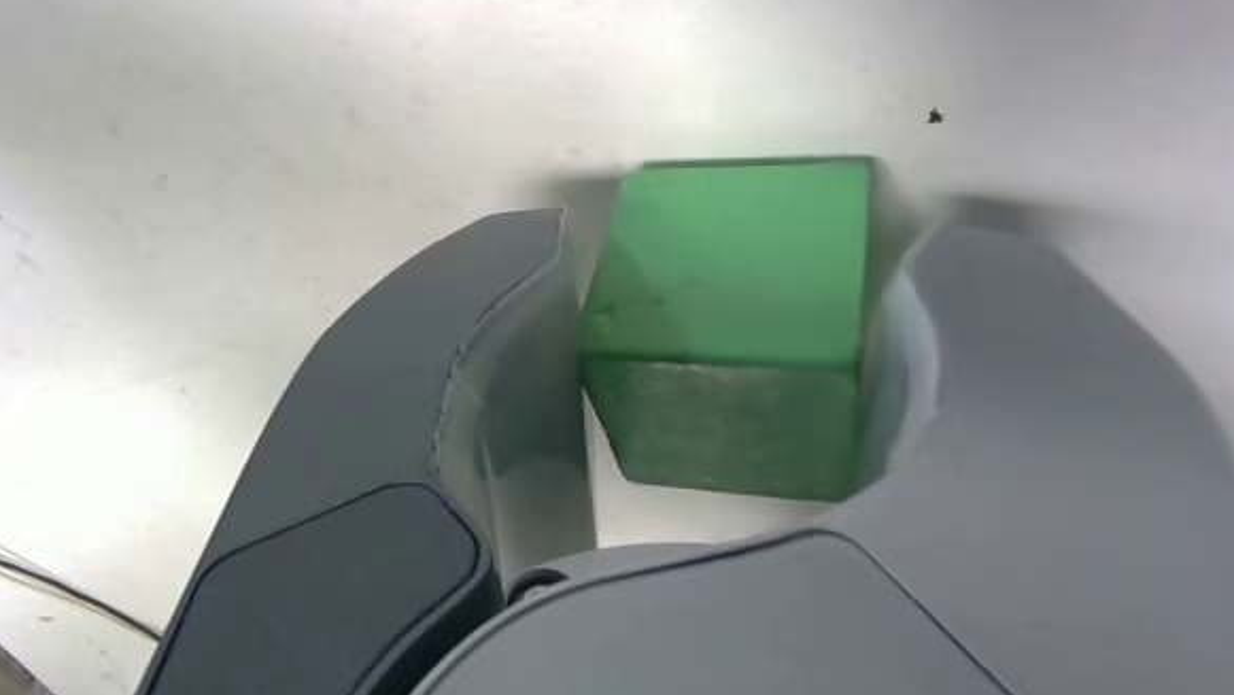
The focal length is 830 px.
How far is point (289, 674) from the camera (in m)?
0.062
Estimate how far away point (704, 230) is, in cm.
12.9
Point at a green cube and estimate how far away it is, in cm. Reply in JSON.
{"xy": [725, 341], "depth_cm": 11.4}
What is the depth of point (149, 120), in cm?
17.9
